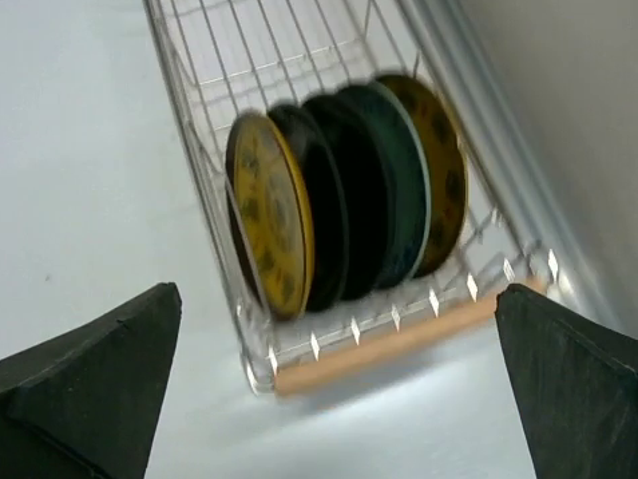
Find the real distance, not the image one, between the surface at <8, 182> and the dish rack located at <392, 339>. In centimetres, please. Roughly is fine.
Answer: 40 centimetres.
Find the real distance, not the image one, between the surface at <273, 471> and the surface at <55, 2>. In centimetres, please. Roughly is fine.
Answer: 49 centimetres.
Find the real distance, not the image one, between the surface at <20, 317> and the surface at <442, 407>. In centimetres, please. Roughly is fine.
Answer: 35 centimetres.
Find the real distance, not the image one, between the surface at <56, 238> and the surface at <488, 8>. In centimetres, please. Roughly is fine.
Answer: 46 centimetres.
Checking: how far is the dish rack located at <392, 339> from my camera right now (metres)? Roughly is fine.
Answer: 0.25 metres.
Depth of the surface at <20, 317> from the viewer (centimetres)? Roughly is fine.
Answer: 44 centimetres.
